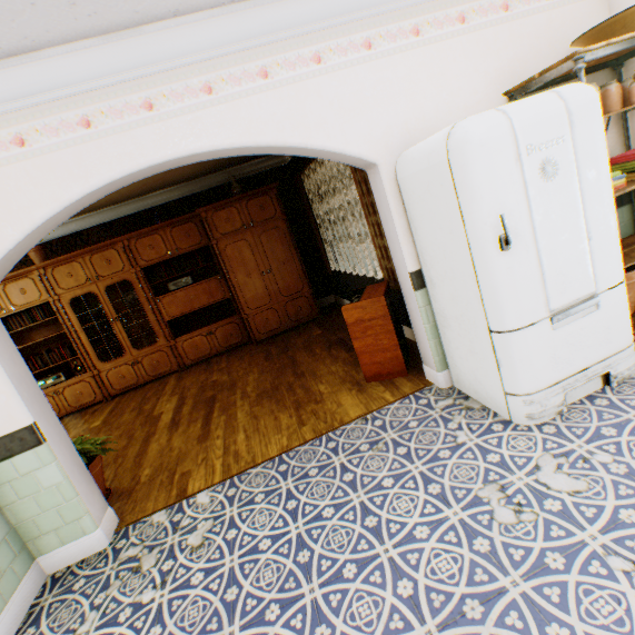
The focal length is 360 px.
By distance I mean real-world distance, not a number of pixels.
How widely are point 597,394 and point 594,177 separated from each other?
58.2 inches

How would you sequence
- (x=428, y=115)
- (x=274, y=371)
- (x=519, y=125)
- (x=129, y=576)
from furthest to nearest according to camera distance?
1. (x=274, y=371)
2. (x=428, y=115)
3. (x=129, y=576)
4. (x=519, y=125)

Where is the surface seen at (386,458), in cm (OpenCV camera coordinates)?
(51, 104, 265)

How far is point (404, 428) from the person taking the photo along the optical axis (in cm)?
290

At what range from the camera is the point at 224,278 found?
654cm

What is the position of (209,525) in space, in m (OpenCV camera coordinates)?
(-0.78, 1.51, 2.63)

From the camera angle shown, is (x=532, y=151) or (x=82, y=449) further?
(x=82, y=449)

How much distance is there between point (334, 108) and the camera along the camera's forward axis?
8.45 feet

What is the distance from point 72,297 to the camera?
19.8 ft

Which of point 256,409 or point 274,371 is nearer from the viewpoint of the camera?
point 256,409

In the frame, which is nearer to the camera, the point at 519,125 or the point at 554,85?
the point at 519,125

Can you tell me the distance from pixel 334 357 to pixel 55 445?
308cm

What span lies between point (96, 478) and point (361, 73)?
408 centimetres

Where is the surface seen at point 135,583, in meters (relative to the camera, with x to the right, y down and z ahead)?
(-1.19, 1.73, 2.36)

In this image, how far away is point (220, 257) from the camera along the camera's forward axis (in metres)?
6.19

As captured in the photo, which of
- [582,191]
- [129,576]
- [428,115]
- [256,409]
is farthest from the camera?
[256,409]

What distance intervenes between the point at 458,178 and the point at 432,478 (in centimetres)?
189

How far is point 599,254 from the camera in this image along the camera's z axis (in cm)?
231

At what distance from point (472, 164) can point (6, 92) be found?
9.12 ft

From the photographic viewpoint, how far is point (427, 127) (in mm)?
2764

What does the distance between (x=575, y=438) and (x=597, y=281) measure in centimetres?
103

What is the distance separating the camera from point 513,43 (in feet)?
9.18

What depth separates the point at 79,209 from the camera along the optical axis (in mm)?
2521
